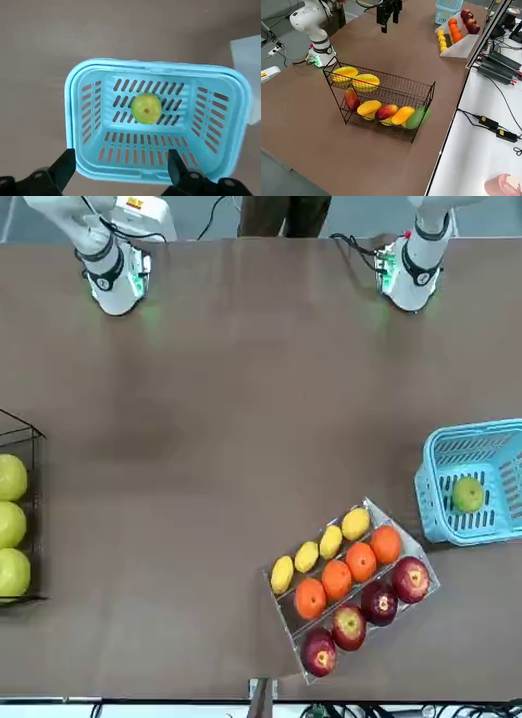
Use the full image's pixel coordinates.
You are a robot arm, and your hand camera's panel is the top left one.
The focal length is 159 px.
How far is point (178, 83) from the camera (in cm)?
44.3
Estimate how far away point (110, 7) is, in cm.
40.4
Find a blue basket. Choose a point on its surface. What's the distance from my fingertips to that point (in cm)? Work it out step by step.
Where the fingertips would meet: at (122, 151), depth ≈ 15.6 cm
Blue basket: at (158, 64), depth ≈ 26.3 cm
Ahead = object depth - fingertip depth = 26.3 - 15.6 = 10.7 cm
Right of the fingertips ≈ 5.4 cm
Down from the fingertips ≈ -11.0 cm
Straight-line distance = √(ahead² + right² + down²) = √(10.7² + 5.4² + (-11.0)²) = 16.3 cm
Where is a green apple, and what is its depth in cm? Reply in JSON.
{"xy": [147, 108], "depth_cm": 39.1}
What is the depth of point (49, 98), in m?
0.46
